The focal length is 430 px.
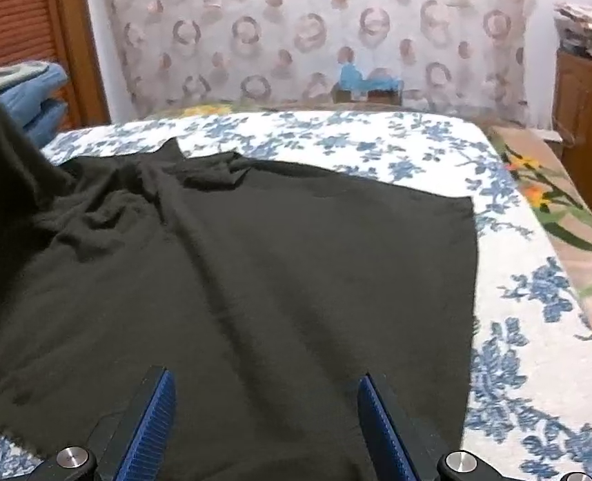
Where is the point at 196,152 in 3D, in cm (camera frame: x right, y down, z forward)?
(-9.4, -8.6, 39.6)

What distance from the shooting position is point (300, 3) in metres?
1.862

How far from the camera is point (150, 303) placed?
0.696 feet

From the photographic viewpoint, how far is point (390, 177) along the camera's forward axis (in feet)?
1.038

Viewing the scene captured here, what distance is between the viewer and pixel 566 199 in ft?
2.673

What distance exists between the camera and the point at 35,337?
18.9 centimetres

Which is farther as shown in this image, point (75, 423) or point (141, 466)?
point (75, 423)

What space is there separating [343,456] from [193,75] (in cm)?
229.6

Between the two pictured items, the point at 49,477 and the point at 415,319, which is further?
the point at 415,319

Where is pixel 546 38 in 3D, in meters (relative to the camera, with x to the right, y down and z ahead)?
(1.271, -1.027, 1.692)

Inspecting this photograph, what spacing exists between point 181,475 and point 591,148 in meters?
1.976

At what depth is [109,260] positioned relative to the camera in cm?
24.6

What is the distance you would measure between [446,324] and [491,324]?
0.95 inches

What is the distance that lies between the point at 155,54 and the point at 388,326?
7.623 ft

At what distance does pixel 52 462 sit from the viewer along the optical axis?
65mm

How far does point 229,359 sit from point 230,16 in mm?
2145

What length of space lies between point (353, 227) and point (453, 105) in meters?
1.983

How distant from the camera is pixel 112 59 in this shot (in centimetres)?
211.1

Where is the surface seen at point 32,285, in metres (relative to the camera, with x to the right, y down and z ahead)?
(-0.164, 0.026, 0.227)

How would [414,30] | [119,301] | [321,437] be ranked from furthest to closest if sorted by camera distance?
[414,30], [119,301], [321,437]

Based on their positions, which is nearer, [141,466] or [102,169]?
[141,466]

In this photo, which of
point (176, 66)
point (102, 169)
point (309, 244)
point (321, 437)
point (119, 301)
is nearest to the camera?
point (321, 437)

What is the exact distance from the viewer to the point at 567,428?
0.131 meters
